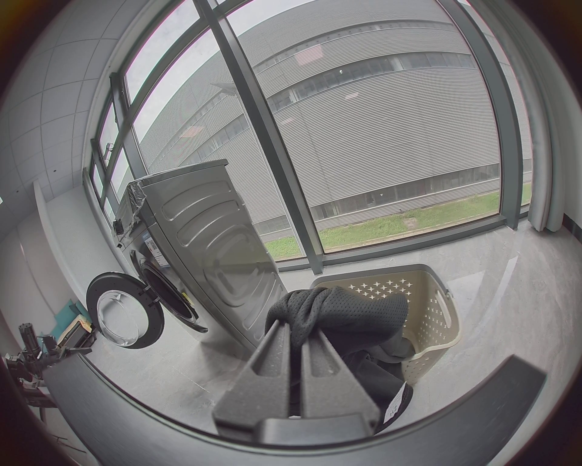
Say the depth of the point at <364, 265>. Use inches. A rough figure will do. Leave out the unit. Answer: 38
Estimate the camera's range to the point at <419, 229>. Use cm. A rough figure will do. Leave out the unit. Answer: 89
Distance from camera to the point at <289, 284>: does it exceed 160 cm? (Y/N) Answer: N.
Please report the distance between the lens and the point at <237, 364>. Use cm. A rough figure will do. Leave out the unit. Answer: 63
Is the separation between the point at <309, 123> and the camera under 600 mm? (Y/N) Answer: N.
